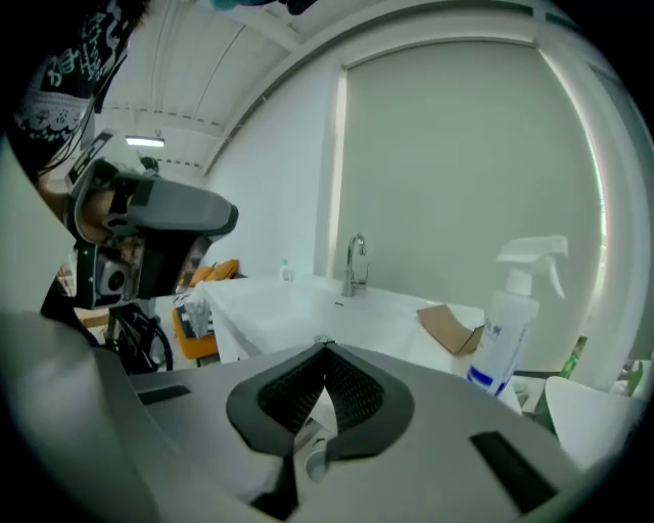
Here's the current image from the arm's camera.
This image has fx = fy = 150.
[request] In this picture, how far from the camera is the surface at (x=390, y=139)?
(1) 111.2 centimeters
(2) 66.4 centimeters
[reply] 2
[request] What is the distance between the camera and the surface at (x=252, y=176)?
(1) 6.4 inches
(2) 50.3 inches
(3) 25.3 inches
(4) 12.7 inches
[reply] 2
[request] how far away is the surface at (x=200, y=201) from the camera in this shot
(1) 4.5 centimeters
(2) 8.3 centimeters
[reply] 2
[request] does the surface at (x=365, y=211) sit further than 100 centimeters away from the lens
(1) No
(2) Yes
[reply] 1
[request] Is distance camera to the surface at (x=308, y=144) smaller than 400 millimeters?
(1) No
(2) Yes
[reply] 1
